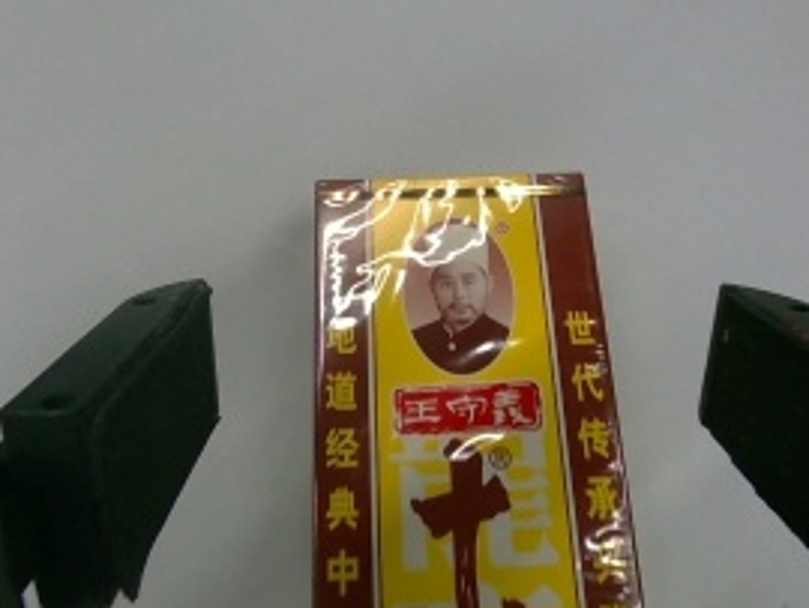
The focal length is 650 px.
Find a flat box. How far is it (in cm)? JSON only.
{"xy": [456, 429], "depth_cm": 12.4}
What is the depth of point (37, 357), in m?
0.153
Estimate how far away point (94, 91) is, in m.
0.177
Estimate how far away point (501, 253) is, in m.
0.136
